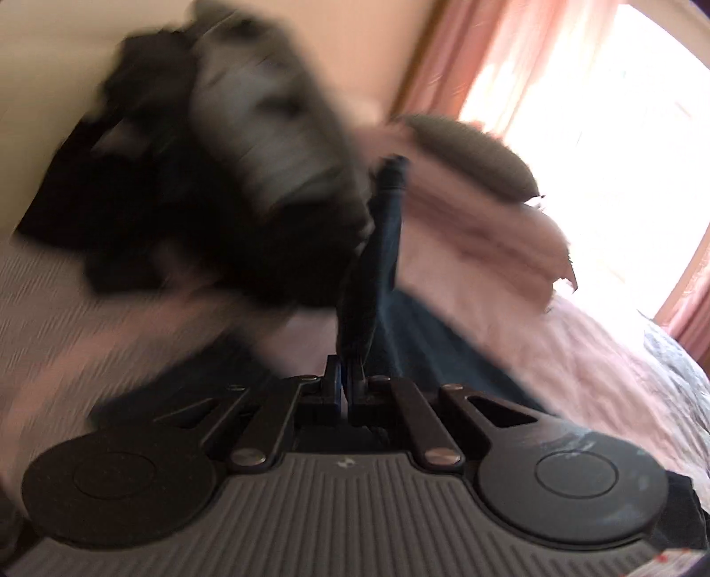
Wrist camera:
**Question:** Distance from the pale pink cover at pixel x=590, y=337 to the grey pillow at pixel x=479, y=151?
**Answer:** 53 cm.

**Question:** I need the actual distance from point x=371, y=128 to point x=595, y=96, not the on-screen one.
**Answer:** 147 cm.

**Question:** Range to the pale pink cover at pixel x=590, y=337?
**Answer:** 62 cm.

**Question:** Tell me the distance from the viewpoint to the grey pillow at pixel x=479, y=151.
**Answer:** 70 cm.

**Question:** Say which is more distant from the camera: point x=371, y=128 or point x=325, y=314.
**Answer:** Point x=371, y=128.

**Question:** Compute the depth of point x=184, y=219 in camera coordinates.
**Answer:** 27 cm.

**Question:** Compute the depth of point x=455, y=21 in camera coordinates.
**Answer:** 139 cm.

**Question:** which one closer to camera, point x=312, y=193 or point x=595, y=96?
**Answer:** Point x=312, y=193.

